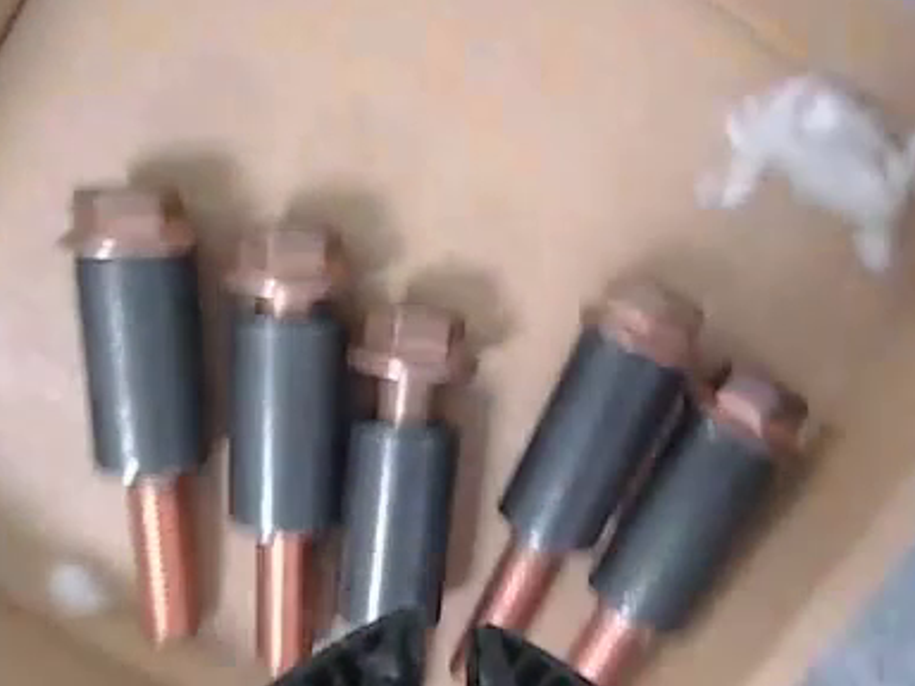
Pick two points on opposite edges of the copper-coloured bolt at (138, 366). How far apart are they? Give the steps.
True size ≈ 7.5 cm
Opposite edges: (125, 186), (160, 642)
Size in the image = √((160 - 125)² + (642 - 186)²) = 457 px
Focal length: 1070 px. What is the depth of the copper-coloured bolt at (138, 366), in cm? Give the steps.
Depth = focal length × true size / size in the image = 1070 × 7.5 / 457 = 17.6 cm
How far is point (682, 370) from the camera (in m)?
0.17
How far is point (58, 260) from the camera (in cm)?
17.8
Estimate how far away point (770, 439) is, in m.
0.17
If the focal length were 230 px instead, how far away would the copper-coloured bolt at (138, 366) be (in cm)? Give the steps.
Depth = focal length × true size / size in the image = 230 × 7.5 / 457 = 3.8 cm
